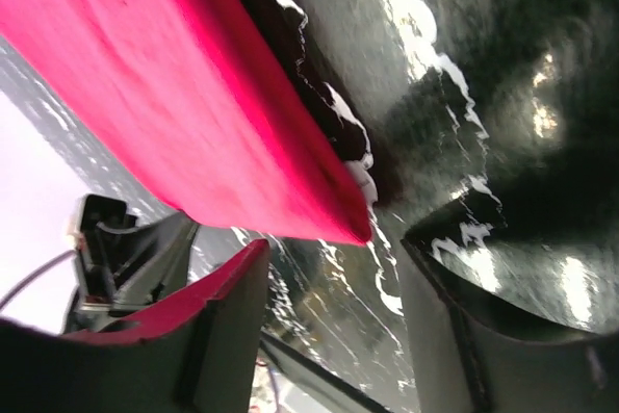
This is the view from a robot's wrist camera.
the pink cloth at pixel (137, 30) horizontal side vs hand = Left
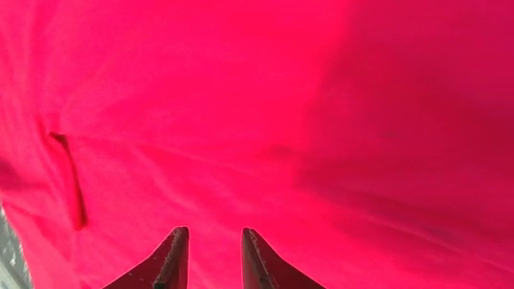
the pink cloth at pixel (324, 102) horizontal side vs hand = Right
